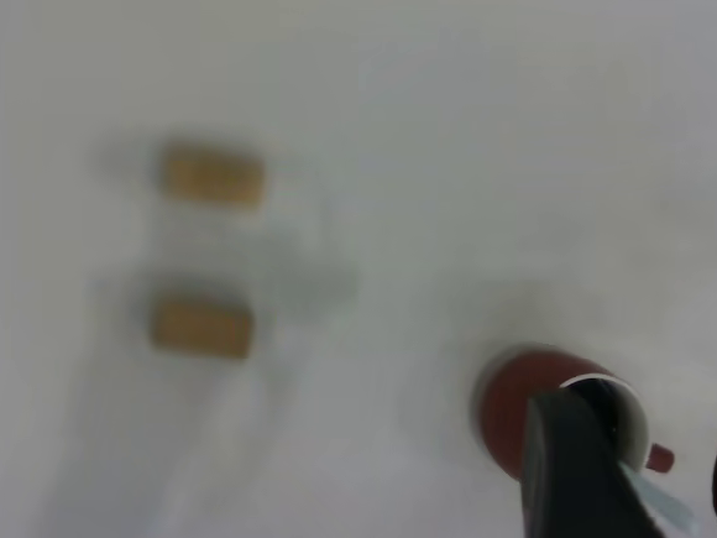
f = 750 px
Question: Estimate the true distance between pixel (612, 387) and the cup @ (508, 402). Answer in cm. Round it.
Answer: Estimated: 7 cm.

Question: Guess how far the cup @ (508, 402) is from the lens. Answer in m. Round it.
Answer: I'd say 0.50 m.

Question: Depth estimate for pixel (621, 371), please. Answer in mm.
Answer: The depth is 565 mm.

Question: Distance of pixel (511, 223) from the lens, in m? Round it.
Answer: Maybe 0.55 m.

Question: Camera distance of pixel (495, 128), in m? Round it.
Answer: Its depth is about 0.54 m.

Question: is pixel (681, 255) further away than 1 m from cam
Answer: no

